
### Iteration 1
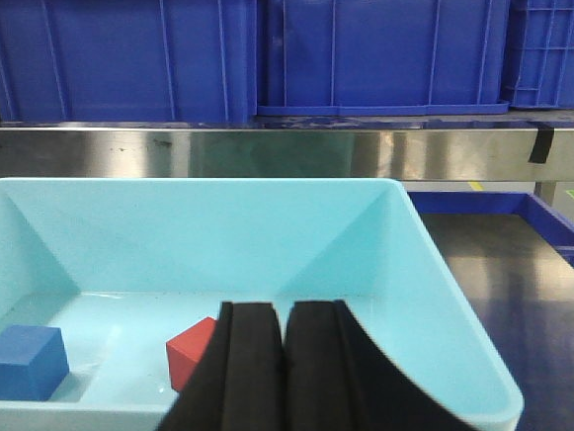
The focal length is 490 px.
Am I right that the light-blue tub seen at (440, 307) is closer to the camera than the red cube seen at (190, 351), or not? yes
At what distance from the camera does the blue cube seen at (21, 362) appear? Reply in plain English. Depth: 27.9 cm.
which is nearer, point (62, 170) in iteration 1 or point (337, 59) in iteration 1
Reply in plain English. That's point (62, 170) in iteration 1.
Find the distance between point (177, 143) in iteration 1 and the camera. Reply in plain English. Roughly 53.6 cm.

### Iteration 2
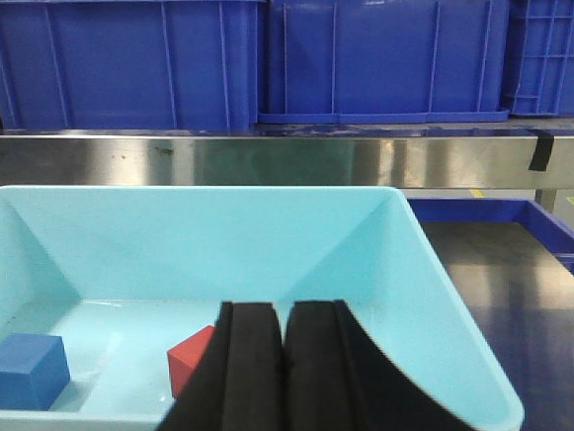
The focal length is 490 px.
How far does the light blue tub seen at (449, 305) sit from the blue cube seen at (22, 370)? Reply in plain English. Somewhere around 23.3 cm.
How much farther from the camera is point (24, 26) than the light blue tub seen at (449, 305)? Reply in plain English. Depth difference is 34.5 cm.
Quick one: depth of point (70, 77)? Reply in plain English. Close to 59.6 cm.
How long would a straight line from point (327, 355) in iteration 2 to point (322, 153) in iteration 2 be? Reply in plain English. roughly 44.8 cm
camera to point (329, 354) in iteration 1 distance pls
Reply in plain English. Point (329, 354) in iteration 1 sits about 9.0 cm away.
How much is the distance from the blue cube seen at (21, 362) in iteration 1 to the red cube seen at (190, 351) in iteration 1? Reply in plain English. 9.3 cm or so.
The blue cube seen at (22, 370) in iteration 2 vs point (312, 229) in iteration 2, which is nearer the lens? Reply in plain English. That would be the blue cube seen at (22, 370) in iteration 2.
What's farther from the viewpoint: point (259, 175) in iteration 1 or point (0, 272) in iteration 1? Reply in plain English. Point (259, 175) in iteration 1 is further.
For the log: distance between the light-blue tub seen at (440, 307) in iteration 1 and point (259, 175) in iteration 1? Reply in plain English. I'd say 33.2 cm.
